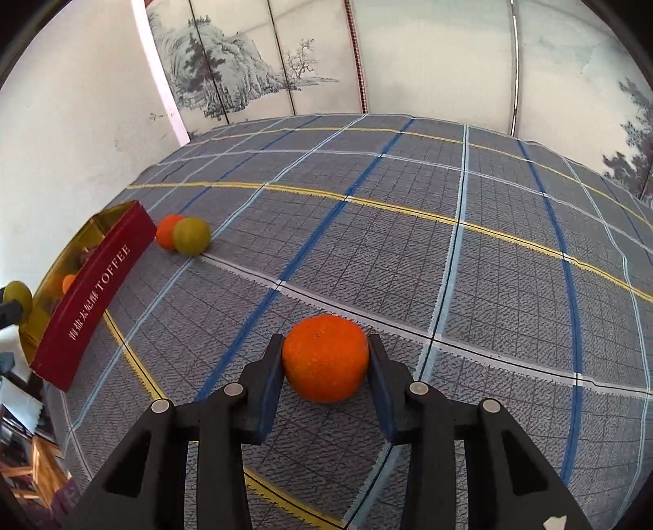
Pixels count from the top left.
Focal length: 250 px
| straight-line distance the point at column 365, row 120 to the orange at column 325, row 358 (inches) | 18.1 |
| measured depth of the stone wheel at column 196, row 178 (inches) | Can't see any stone wheel. |
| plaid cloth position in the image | column 449, row 265 |
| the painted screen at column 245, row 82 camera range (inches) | 38.4 |
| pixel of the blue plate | Not in view. |
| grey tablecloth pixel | column 408, row 228 |
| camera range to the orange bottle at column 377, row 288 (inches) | Not in frame. |
